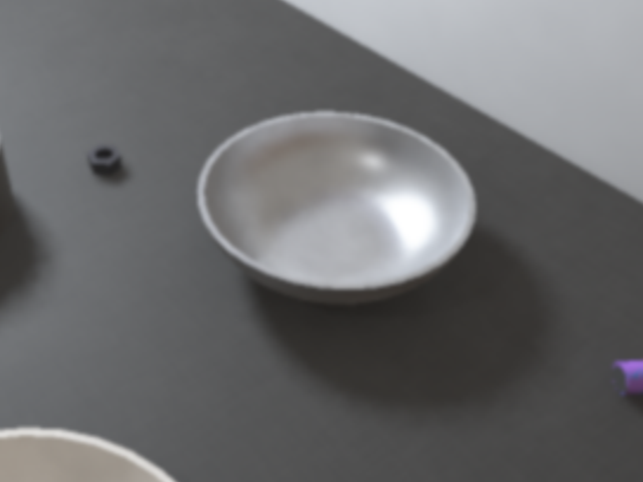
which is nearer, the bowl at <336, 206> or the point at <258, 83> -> The bowl at <336, 206>
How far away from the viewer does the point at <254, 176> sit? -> 0.491 m
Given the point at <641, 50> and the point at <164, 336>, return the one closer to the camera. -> The point at <164, 336>
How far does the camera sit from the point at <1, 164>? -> 0.453 m
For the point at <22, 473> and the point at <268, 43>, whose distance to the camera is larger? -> The point at <268, 43>
